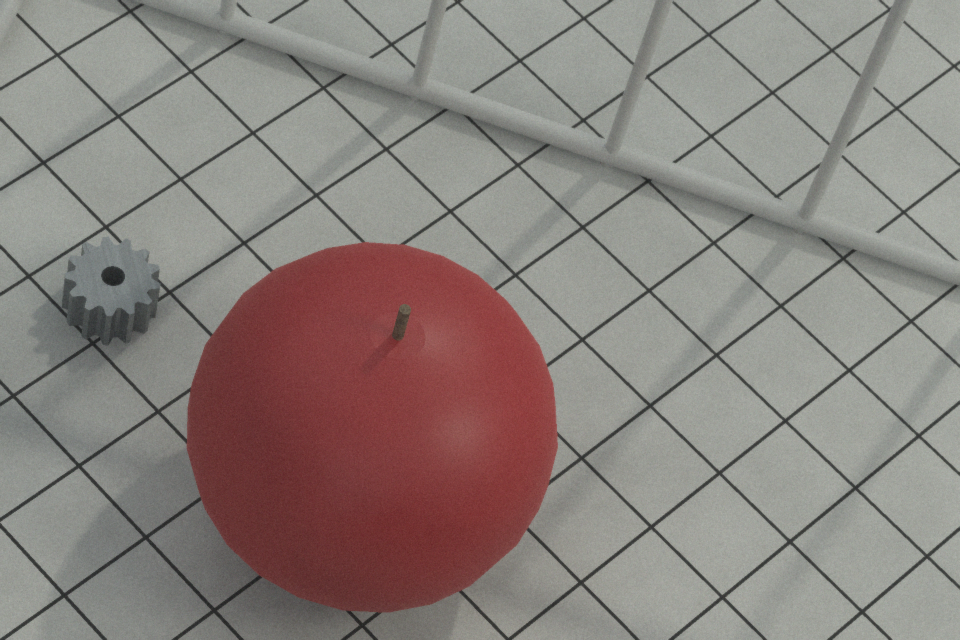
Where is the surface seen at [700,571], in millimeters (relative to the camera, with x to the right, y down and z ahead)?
(51, 59, 697)

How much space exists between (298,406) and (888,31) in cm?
17.0

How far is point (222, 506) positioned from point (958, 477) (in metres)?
0.191

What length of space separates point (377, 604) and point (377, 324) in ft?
0.204

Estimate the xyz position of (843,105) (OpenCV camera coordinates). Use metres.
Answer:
(0.095, -0.056, 0.781)

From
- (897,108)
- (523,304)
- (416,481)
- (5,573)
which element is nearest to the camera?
(416,481)

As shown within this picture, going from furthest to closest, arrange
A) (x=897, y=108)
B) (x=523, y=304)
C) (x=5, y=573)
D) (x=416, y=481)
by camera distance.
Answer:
(x=897, y=108)
(x=523, y=304)
(x=5, y=573)
(x=416, y=481)

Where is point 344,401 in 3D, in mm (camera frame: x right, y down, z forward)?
(-28, 17, 620)

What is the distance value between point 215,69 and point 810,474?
180mm

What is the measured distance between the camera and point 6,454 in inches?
26.85

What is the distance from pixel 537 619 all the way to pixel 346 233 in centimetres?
11.2

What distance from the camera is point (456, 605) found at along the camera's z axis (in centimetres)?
68.1

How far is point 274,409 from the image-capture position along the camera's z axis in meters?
0.624

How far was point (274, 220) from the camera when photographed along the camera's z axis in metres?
0.730

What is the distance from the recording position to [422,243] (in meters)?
0.734

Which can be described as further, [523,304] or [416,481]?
[523,304]

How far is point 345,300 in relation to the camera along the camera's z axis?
2.074 feet

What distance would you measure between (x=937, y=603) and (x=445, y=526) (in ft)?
0.458

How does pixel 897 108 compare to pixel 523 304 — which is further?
pixel 897 108

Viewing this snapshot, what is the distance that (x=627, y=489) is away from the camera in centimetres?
70.5

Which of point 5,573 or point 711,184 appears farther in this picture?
point 711,184

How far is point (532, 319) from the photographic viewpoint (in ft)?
2.386

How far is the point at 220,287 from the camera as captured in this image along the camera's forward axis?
71.7 cm
